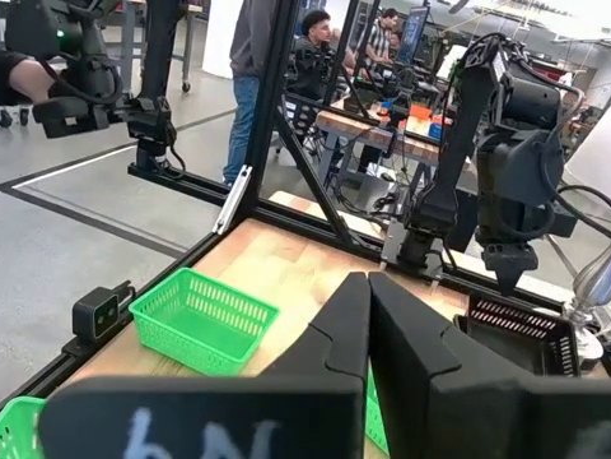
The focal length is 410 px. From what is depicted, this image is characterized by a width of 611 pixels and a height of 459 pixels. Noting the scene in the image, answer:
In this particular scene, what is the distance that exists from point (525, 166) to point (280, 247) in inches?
18.43

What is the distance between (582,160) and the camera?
0.572m

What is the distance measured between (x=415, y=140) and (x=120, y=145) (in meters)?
2.305

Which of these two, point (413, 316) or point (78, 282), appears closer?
point (413, 316)

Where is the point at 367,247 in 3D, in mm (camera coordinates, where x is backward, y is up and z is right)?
(-820, -37, 126)

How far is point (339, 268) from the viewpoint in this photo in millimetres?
771

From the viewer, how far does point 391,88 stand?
87.36 inches

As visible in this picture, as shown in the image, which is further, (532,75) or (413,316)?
(532,75)

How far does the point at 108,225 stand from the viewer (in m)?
2.209

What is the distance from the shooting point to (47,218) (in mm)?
2126

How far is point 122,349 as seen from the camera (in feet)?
1.612

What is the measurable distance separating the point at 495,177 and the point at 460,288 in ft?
1.296

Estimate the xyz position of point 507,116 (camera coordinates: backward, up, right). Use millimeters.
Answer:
(-482, 138, 247)

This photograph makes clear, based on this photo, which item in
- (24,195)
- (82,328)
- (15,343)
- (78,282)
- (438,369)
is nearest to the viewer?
(438,369)

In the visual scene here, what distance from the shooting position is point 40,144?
111.68 inches

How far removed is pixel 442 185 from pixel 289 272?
322mm

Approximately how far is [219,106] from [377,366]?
15.755ft

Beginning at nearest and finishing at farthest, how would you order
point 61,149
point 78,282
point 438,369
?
1. point 438,369
2. point 78,282
3. point 61,149

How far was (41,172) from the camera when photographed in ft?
8.240

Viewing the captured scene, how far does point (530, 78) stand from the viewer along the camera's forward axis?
1.723 ft

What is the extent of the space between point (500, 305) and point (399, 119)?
1362 millimetres

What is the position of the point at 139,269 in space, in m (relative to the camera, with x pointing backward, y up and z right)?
(-1.950, -0.192, -0.793)

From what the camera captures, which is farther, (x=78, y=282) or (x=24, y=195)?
(x=24, y=195)
